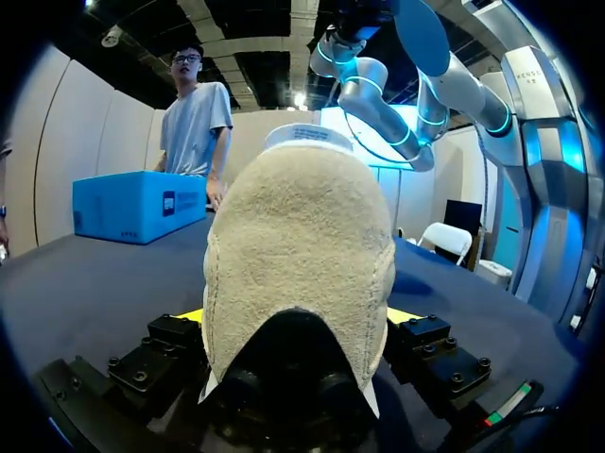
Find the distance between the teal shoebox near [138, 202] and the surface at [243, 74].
14.0 ft
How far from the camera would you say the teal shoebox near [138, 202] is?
0.9 ft
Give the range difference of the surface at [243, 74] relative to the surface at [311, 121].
2.9 ft
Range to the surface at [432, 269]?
1.0 ft
